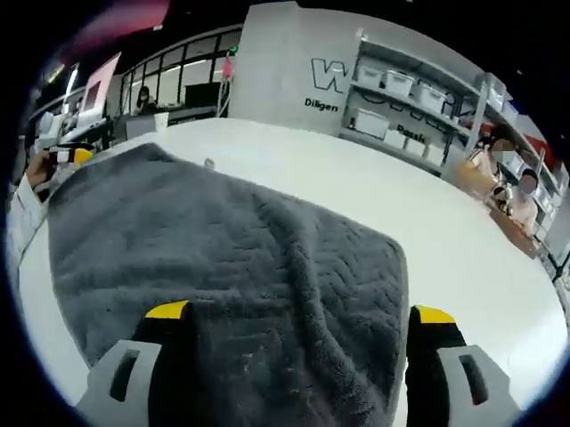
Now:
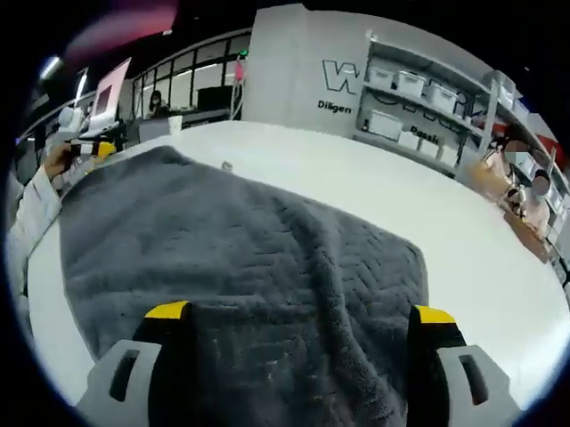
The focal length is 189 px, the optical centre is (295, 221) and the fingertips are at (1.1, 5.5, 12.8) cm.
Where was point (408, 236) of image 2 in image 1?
[389, 232]
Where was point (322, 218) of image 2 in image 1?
[300, 214]
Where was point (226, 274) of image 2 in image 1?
[205, 270]
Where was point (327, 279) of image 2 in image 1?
[301, 274]
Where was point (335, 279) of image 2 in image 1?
[310, 274]
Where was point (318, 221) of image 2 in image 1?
[295, 217]
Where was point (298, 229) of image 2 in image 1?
[275, 226]
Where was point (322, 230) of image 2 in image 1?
[299, 226]
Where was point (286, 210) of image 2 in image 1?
[264, 206]
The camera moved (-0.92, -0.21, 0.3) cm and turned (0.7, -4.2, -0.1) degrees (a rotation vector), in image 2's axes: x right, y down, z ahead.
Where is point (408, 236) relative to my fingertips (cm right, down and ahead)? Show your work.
Same point in image 1: (389, 232)
Lens distortion: too large to triangulate
Depth ≈ 24.4 cm
Right of the camera ≈ 16.8 cm
Down from the camera ≈ 2.2 cm
Offset = (right, down, depth) − fingertips = (16.8, 2.2, 24.4) − (1.1, 5.5, 12.8) = (15.7, -3.3, 11.6) cm
Between the fingers? no
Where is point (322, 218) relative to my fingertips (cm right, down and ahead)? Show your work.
Same point in image 1: (300, 214)
Lens distortion: small
With the camera's turn undone = (300, 214) rotated by (-0.7, 4.2, 0.1) degrees = (314, 216)
Shift in x = 314 − 322 = -8 px, too small to triangulate
Depth ≈ 23.6 cm
Right of the camera = (x − centre x) × depth ÷ focal length = (322 − 295) × 23.6 ÷ 189 = 3.4 cm
Down from the camera = (y − centre y) × depth ÷ focal length = (218 − 221) × 23.6 ÷ 189 = -0.4 cm
Offset = (right, down, depth) − fingertips = (3.4, -0.4, 23.6) − (1.1, 5.5, 12.8) = (2.3, -5.9, 10.8) cm
Between the fingers? no
